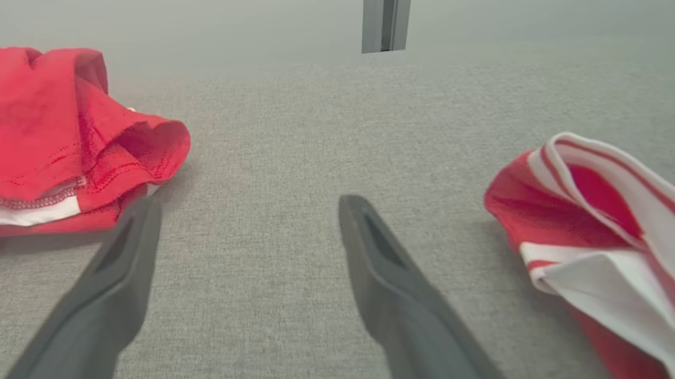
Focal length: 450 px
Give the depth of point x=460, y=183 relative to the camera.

About 25.6 cm.

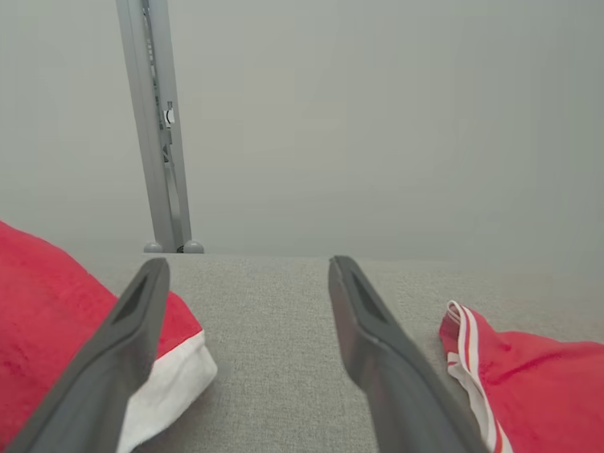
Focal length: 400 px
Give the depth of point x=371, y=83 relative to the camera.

About 62.5 cm.

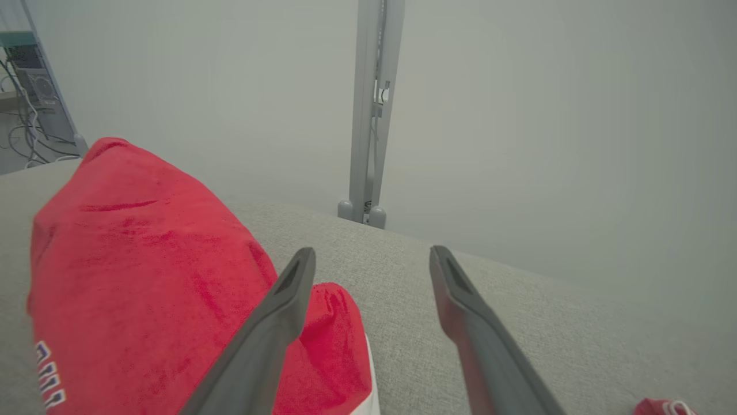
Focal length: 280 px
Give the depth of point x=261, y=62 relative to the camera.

About 56.3 cm.

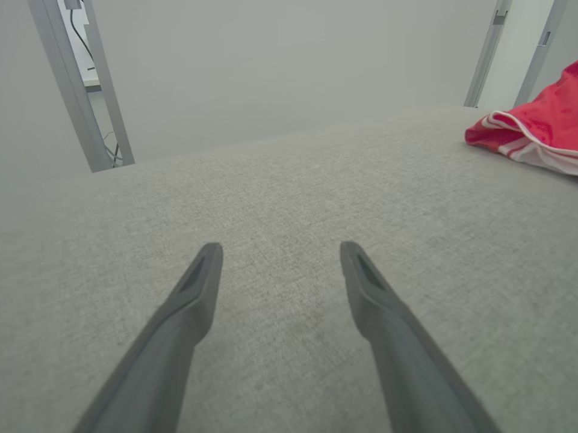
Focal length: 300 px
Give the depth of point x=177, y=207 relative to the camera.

About 18.0 cm.

